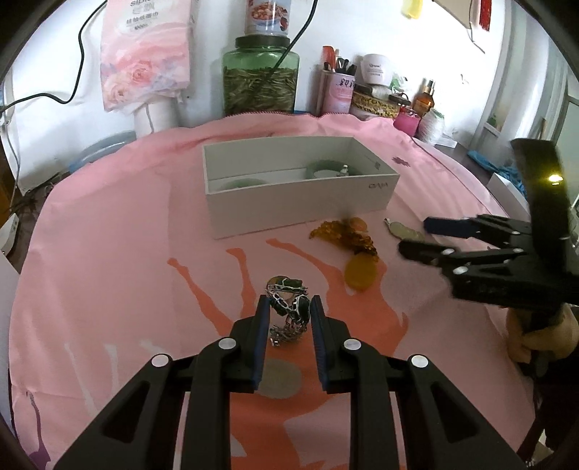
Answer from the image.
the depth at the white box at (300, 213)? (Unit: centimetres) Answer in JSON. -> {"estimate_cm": 19.4}
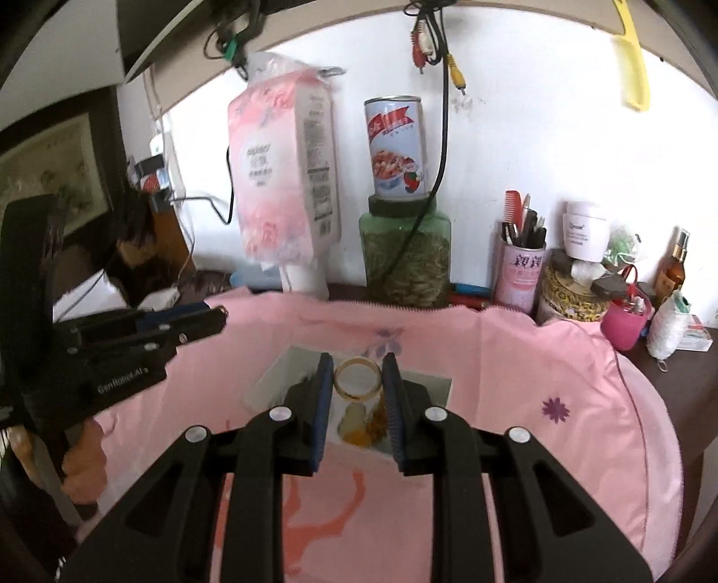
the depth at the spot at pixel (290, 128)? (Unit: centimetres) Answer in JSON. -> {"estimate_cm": 28.1}
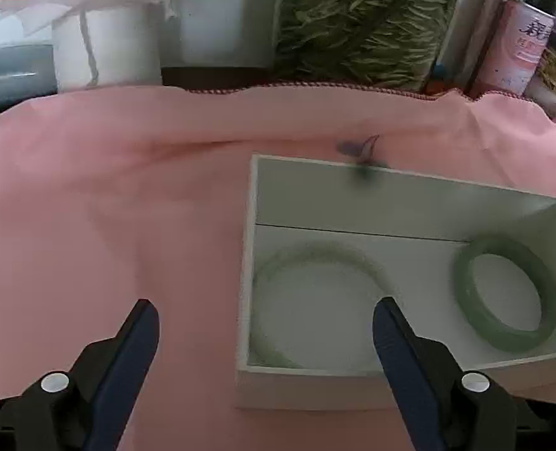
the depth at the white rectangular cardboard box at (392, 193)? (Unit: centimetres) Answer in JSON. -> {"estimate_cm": 18.1}
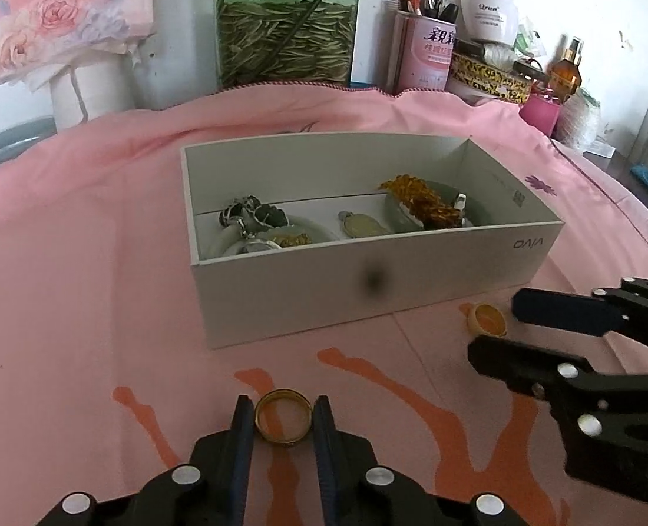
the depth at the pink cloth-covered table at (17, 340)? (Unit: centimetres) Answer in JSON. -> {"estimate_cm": 12.5}
